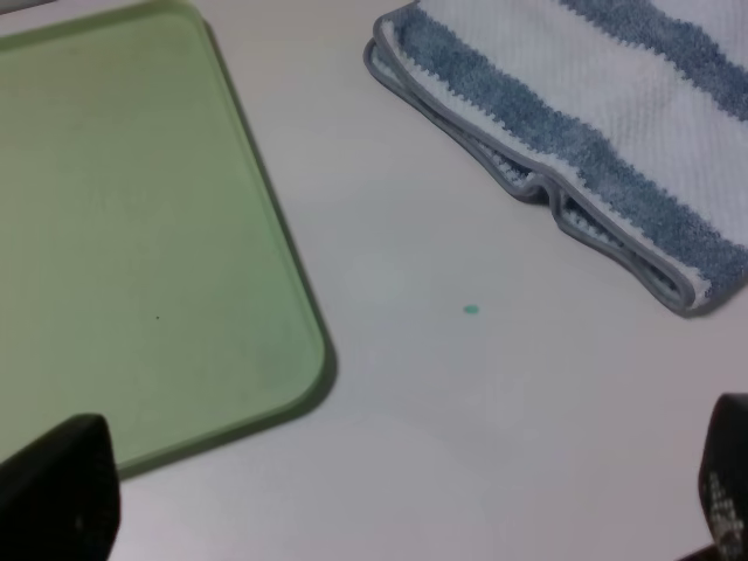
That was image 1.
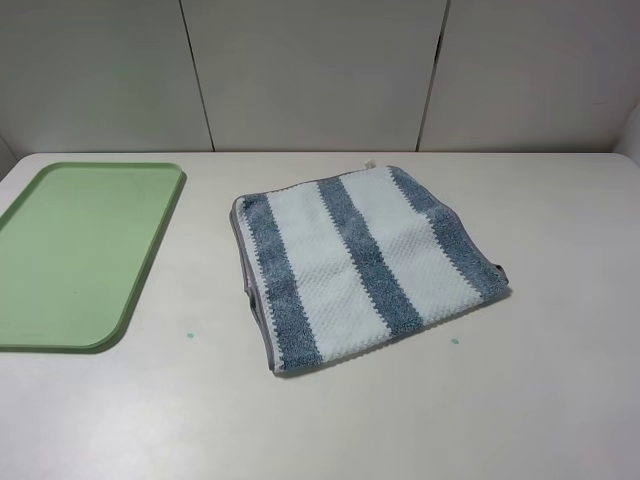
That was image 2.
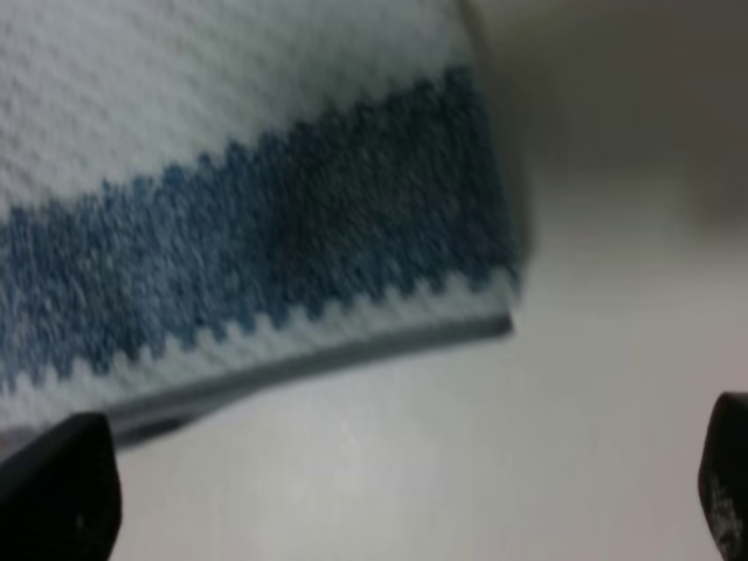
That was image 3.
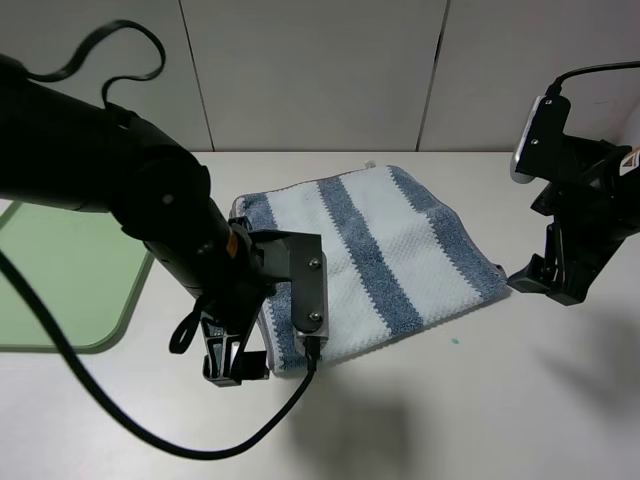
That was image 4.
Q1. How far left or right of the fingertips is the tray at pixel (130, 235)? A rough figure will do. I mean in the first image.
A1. Left: 16 centimeters

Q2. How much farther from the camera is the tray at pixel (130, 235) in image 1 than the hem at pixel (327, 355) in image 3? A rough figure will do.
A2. 26 centimeters

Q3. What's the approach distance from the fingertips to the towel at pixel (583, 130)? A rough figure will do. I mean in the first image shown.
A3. 35 centimeters

